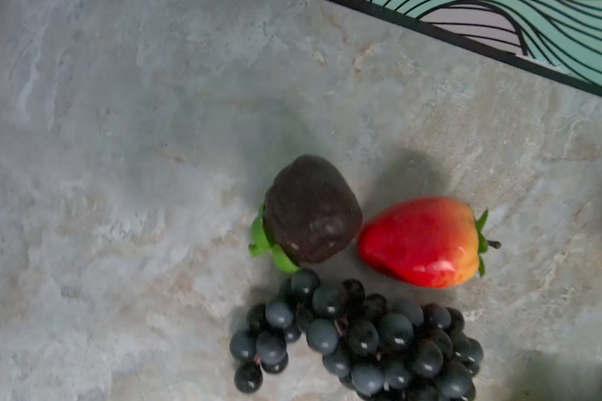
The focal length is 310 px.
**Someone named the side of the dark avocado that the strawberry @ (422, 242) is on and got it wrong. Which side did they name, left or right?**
Left

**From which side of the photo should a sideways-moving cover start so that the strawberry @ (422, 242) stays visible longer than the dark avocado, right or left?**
Left

